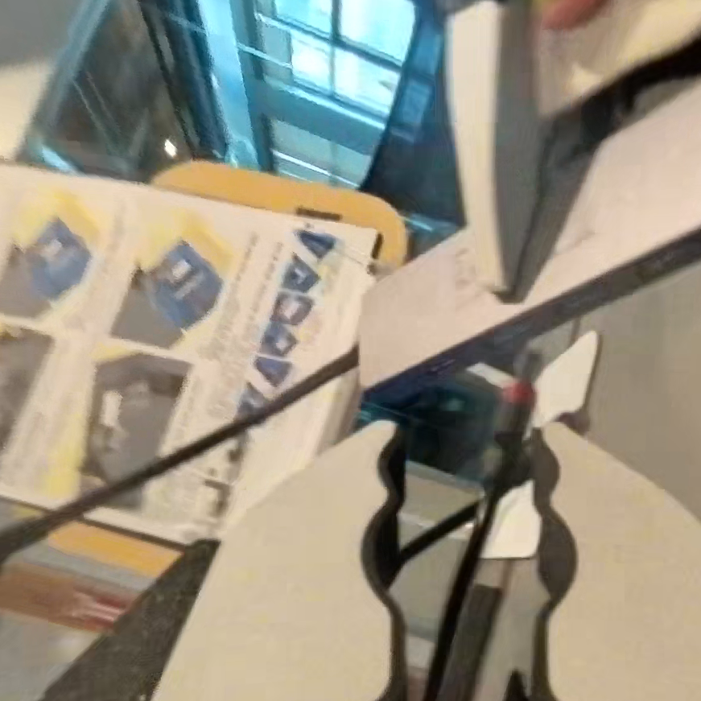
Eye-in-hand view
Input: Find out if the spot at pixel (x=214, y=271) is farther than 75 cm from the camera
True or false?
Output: false
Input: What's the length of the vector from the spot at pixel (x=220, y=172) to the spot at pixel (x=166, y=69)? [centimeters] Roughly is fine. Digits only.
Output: 517
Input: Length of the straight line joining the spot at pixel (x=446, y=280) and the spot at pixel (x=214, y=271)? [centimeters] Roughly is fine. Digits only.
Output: 43
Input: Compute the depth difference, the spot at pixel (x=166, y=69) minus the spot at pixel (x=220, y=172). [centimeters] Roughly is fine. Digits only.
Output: 475
